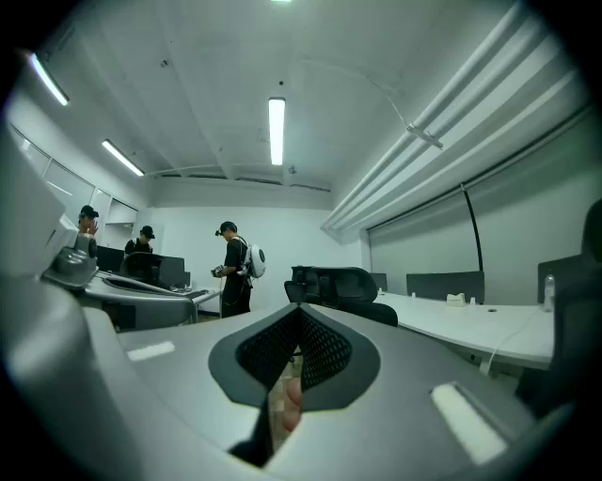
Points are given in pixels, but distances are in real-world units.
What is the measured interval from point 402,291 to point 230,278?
7.237 ft

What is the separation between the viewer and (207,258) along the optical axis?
106.27 inches

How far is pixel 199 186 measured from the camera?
10.014 feet

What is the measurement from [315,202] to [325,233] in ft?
2.698

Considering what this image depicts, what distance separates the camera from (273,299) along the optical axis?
2762mm

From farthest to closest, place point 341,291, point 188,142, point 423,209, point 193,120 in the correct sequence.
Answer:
point 188,142
point 193,120
point 423,209
point 341,291

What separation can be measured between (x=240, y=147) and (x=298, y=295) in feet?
9.272

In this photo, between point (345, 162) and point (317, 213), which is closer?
point (345, 162)

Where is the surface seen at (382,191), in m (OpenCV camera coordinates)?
(1.049, -0.580, 1.673)

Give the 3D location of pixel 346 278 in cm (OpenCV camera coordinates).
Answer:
(18.9, 18.3, 57.4)

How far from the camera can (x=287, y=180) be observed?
323.9cm

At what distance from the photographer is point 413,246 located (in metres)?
1.521

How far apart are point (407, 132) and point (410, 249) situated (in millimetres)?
1378

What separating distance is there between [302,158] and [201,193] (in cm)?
256.3

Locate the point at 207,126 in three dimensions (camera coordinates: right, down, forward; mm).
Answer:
(-1617, -1869, 1804)

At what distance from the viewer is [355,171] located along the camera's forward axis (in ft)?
8.016

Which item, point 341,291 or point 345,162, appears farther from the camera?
point 345,162

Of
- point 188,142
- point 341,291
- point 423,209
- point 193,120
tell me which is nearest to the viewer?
point 341,291

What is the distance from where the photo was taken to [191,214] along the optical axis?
112.20 inches

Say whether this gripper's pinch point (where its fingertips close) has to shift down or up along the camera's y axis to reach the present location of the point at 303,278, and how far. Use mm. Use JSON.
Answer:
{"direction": "down", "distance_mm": 362}

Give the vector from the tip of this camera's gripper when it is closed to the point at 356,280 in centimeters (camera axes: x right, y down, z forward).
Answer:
(23.1, 13.4, 44.9)

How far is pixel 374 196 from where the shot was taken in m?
1.834

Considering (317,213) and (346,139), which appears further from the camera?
(317,213)

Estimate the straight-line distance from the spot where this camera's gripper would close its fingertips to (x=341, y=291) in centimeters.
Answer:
55.0

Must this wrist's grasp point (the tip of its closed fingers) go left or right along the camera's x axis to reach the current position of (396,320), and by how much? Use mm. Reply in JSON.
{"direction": "right", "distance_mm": 353}

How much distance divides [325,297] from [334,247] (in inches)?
105.83

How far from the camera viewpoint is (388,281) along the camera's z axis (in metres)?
1.915
